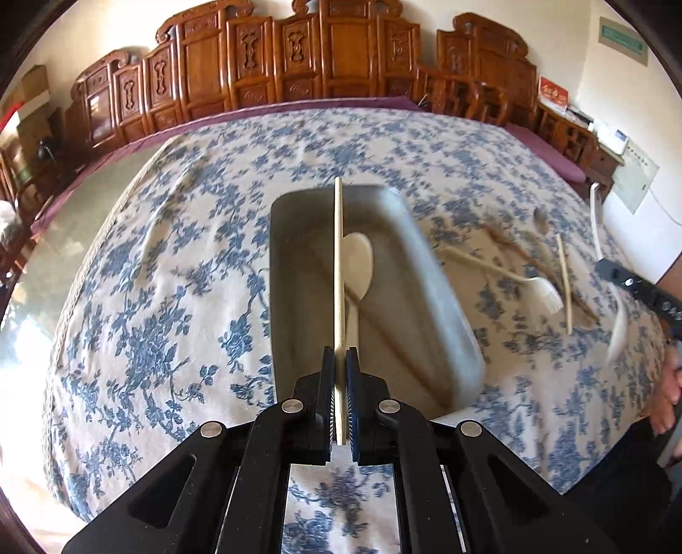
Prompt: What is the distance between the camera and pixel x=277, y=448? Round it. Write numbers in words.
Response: Six centimetres

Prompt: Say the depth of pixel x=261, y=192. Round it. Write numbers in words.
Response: Thirty-two centimetres

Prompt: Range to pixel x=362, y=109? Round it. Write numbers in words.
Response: Fifty-six centimetres

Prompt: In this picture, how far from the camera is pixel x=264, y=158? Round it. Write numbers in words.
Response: Thirty-eight centimetres

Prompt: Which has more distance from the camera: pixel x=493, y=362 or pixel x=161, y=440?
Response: Pixel x=493, y=362

